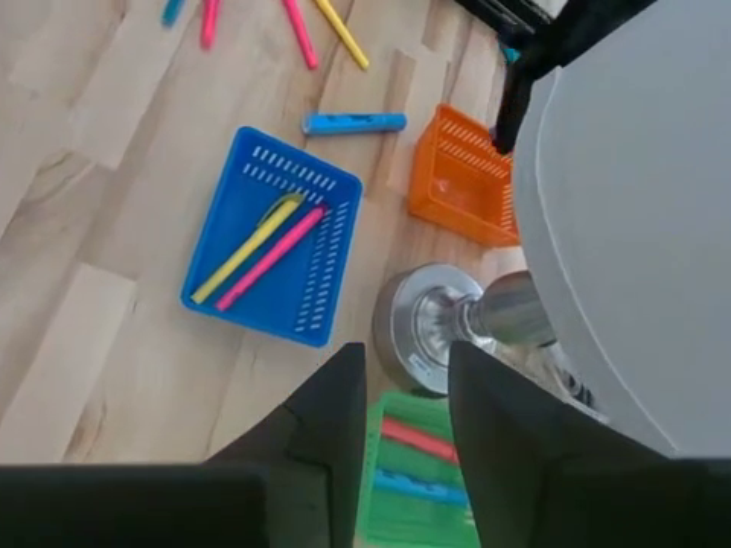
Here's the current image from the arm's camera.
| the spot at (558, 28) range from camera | 43 cm |
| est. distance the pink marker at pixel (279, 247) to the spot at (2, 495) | 40 cm |
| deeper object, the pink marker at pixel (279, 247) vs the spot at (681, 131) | the pink marker at pixel (279, 247) |
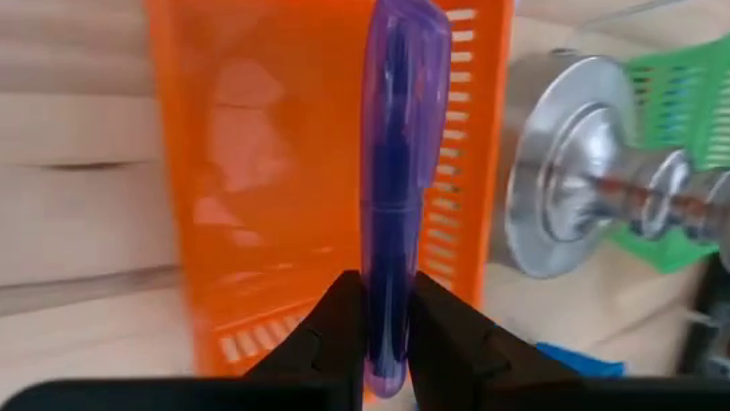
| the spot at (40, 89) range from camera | 12 cm |
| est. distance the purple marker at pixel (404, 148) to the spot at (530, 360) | 4 cm |
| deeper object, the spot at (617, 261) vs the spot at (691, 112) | the spot at (617, 261) |
